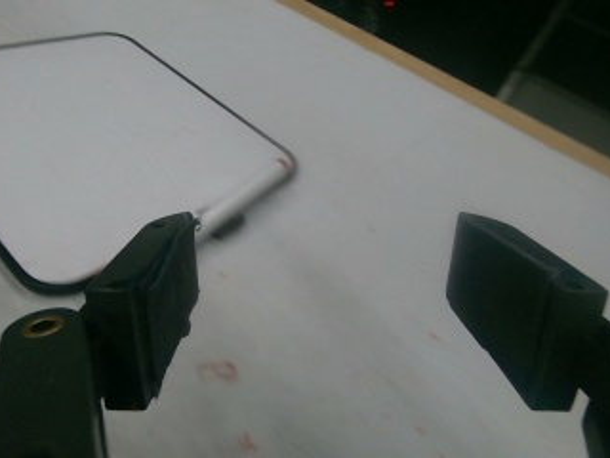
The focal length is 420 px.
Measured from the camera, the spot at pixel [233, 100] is 30 cm away.
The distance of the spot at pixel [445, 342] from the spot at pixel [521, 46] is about 153 cm.
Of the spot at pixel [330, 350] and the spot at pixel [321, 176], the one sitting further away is the spot at pixel [321, 176].
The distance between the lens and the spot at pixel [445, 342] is 19 cm.
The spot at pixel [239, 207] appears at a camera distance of 22 cm.
